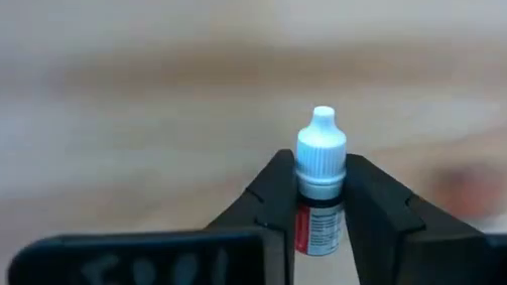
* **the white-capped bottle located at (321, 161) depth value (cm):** 8
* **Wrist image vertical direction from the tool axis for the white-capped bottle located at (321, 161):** up
